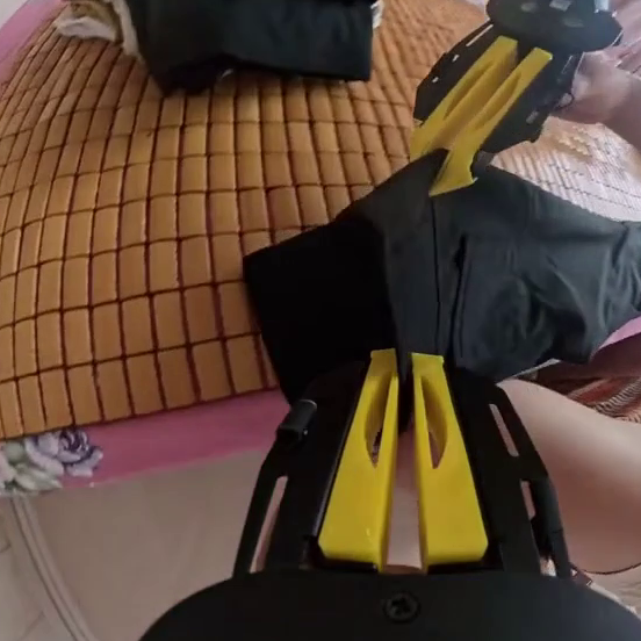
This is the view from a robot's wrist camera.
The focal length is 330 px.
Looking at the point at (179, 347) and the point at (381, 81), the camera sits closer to the point at (179, 347).
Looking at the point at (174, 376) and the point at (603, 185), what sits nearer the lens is the point at (174, 376).
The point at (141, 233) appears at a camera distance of 10.2 inches.
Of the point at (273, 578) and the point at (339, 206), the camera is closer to the point at (273, 578).
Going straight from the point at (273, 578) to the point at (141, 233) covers 11.1 inches.
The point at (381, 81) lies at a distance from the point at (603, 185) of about 21.4 inches.
